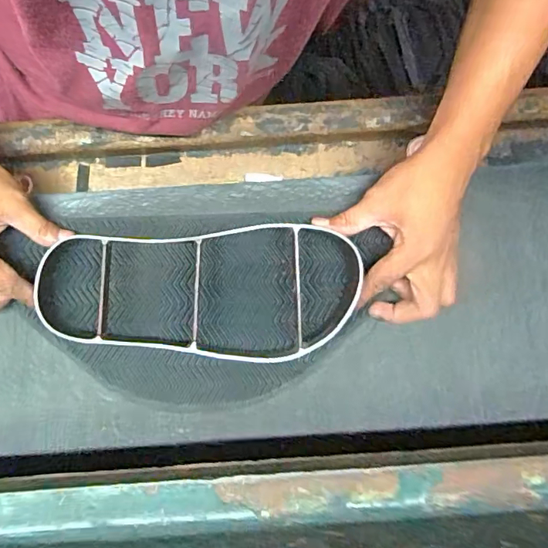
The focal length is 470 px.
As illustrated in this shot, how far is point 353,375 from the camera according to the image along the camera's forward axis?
454 millimetres

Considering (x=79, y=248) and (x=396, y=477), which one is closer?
(x=396, y=477)

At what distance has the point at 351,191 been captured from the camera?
0.447 meters

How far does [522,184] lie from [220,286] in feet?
0.982

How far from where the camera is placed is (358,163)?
1.699 ft

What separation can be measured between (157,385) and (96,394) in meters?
0.055

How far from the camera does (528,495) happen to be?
362 mm

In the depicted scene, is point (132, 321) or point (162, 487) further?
point (132, 321)

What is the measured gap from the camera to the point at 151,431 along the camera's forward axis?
1.408 feet

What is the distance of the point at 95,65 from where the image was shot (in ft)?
1.083

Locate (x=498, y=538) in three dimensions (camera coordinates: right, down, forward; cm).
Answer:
(12.5, 14.6, 33.1)

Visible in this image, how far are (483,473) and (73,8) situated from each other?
413 millimetres

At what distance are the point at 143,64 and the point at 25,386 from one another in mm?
295

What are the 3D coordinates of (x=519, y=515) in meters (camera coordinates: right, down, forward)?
(0.145, 0.140, 0.348)

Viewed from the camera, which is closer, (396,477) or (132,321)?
(396,477)

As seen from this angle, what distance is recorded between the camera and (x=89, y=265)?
409 millimetres

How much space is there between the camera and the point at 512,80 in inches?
15.01

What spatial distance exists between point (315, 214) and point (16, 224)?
0.265 meters

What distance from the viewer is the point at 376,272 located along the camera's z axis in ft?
1.356

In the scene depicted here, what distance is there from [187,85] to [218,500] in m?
0.303

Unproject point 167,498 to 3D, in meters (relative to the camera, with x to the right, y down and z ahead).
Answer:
(-0.074, 0.142, 0.337)
